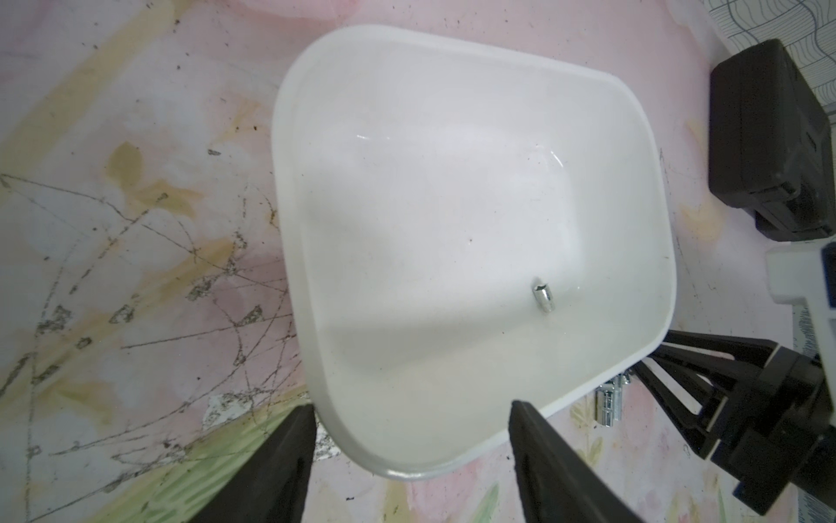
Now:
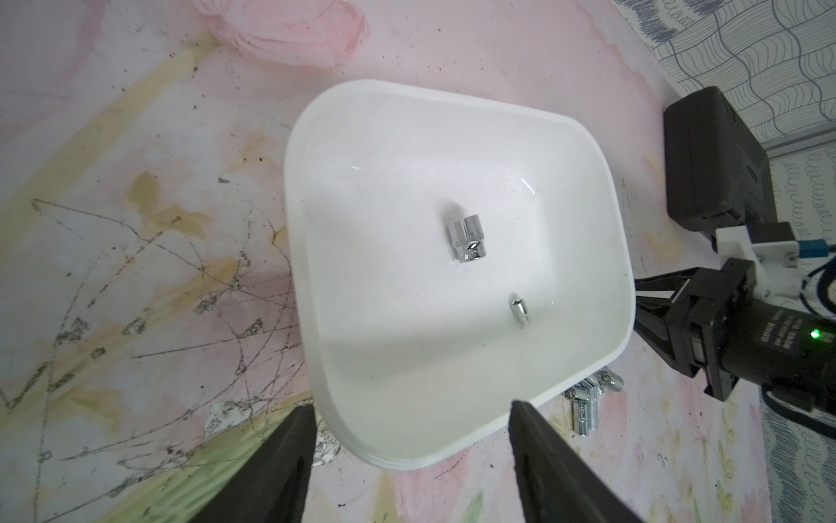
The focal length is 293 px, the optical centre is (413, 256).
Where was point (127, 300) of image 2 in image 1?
[113, 286]
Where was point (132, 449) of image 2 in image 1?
[126, 443]
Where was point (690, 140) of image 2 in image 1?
[741, 103]
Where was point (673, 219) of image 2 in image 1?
[714, 194]
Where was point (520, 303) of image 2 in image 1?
[544, 289]
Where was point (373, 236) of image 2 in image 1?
[382, 215]
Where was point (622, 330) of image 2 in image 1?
[660, 320]
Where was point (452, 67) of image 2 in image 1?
[471, 19]
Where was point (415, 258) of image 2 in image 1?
[428, 238]
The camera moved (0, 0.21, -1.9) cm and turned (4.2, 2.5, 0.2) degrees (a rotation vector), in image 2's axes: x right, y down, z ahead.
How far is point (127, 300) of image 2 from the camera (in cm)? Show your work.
Match in image 1: (113, 286)
Lens distortion: small
Without the rotation = (113, 286) rotated by (-4.2, -2.5, -0.2) degrees = (82, 311)
Disparity in x = 82 - 127 = -45 px
Pixels from centre = 82 - 413 = -331 px
Depth = (focal length * move right - pixels from centre * move ahead) / disparity = (293 * 0 - (-331) * (-1.9)) / (-45) = (0 - 628.9) / (-45) = -628.9 / (-45) = 14.0 cm
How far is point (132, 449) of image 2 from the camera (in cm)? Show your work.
Match in image 1: (126, 443)
Lens distortion: small, but non-square pixels can throw off triangulation
Estimated depth: about 13.1 cm
